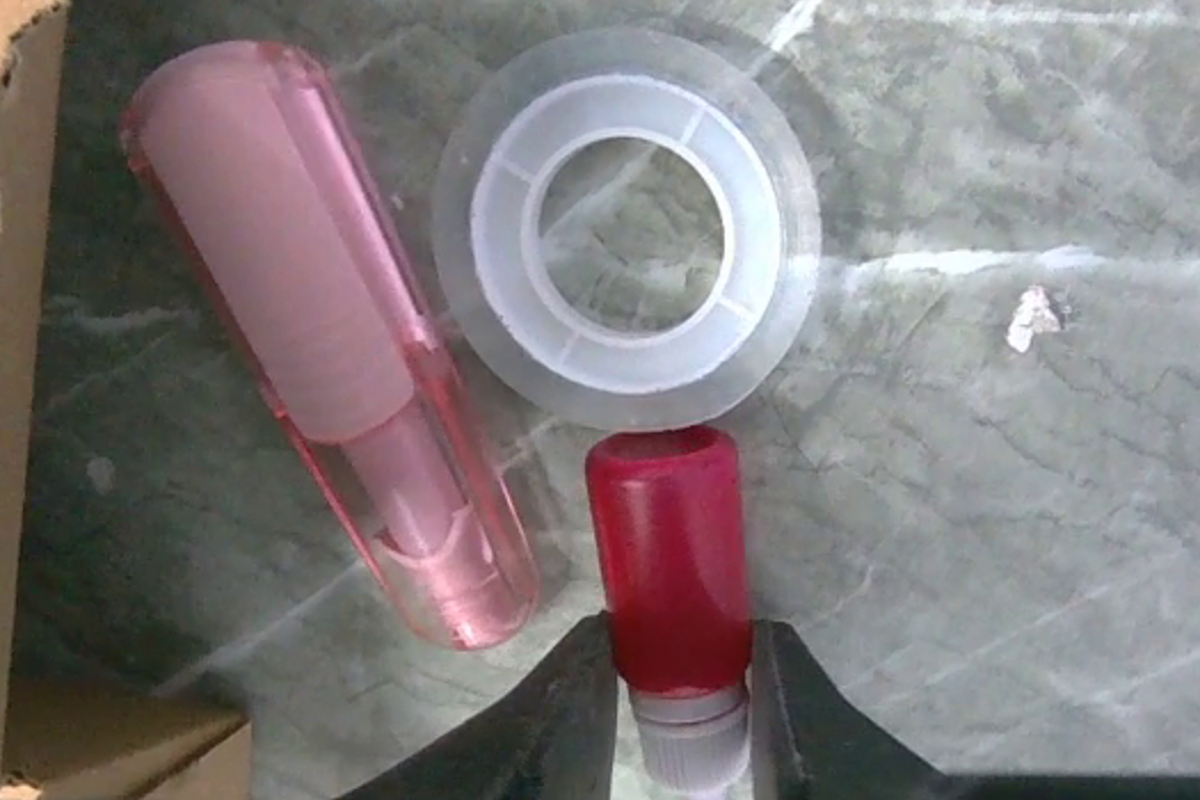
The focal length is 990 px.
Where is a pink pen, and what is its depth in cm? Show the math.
Position in the image: (241, 145)
Edge pixels: (199, 50), (457, 646)
Size in the image = √((457 - 199)² + (646 - 50)²) = 649 px
Physical size ≈ 8.4 cm
Depth = focal length · physical size / size in the image = 990 · 8.4 / 649 = 12.8 cm
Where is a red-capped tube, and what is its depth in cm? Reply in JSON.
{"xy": [664, 476], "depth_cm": 12.8}
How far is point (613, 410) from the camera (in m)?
0.137
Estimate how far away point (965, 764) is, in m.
0.158
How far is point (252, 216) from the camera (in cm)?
12.2
